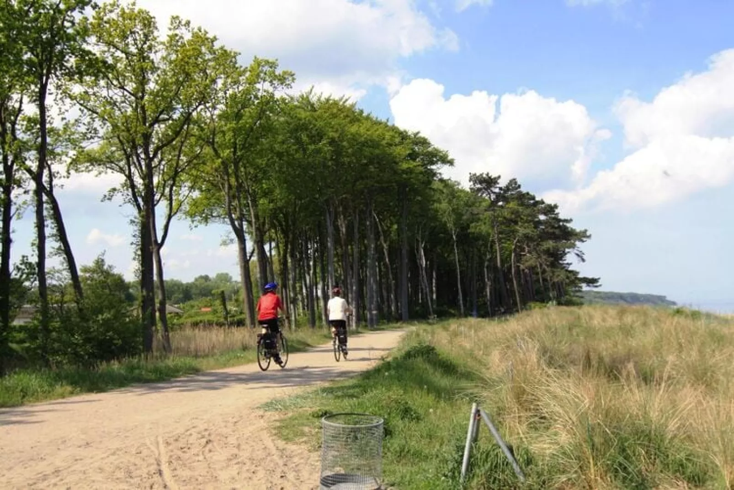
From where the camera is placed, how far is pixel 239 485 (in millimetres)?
5684

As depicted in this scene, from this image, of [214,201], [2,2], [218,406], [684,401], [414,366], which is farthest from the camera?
[214,201]

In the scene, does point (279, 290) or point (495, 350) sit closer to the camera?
point (495, 350)

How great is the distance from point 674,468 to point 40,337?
544 inches

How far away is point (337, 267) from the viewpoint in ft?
194

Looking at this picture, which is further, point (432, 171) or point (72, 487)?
point (432, 171)

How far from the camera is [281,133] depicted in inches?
1215

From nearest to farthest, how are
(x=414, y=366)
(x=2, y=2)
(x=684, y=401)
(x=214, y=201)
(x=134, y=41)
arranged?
(x=684, y=401), (x=414, y=366), (x=2, y=2), (x=134, y=41), (x=214, y=201)

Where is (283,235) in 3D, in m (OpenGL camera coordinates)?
(-5.87, 0.67, -41.84)

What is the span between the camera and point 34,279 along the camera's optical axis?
1805cm

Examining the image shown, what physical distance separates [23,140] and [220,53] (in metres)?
8.68

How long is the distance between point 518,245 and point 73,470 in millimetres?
64518

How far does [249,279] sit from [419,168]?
583 inches

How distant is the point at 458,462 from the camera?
5.47 m

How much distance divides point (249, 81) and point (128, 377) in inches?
689

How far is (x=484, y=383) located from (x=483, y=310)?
216ft

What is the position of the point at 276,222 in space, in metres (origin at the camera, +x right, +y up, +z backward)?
(-6.22, 1.57, -40.97)

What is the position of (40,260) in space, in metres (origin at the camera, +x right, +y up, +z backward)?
(-8.84, -0.42, -16.20)

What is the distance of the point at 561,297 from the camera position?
3091 inches

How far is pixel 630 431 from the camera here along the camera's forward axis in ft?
18.4

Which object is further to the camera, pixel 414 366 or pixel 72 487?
pixel 414 366

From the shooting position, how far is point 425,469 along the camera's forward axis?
5.84 meters

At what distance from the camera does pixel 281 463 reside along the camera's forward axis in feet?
20.9
